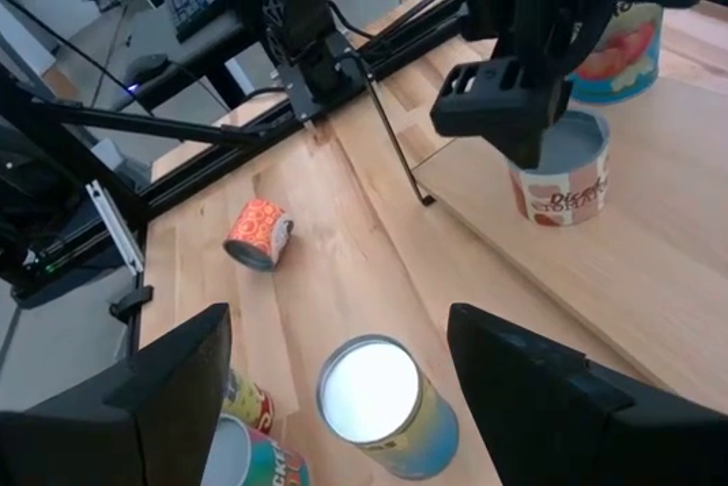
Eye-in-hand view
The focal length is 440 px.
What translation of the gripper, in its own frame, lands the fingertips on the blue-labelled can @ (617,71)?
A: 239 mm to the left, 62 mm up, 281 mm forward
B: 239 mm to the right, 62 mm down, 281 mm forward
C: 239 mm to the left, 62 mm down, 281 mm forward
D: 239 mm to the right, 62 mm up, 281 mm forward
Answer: D
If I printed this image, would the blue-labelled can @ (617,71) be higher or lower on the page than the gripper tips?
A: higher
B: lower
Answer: A
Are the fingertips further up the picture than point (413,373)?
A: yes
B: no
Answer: A
